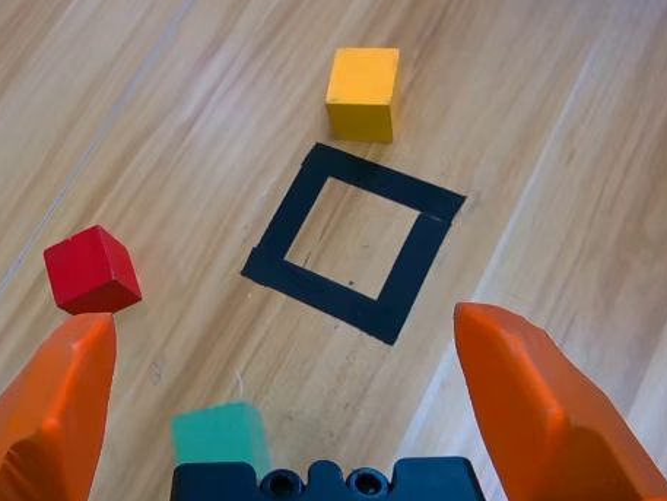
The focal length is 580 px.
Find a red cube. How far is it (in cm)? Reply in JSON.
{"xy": [92, 268], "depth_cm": 34.0}
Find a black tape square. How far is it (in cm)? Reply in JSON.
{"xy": [317, 304], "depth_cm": 34.2}
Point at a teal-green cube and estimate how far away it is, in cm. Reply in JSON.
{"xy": [218, 436], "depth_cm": 29.0}
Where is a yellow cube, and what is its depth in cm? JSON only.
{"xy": [364, 91], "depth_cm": 33.5}
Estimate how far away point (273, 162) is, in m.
0.381
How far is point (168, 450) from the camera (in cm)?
33.6
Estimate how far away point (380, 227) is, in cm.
34.8
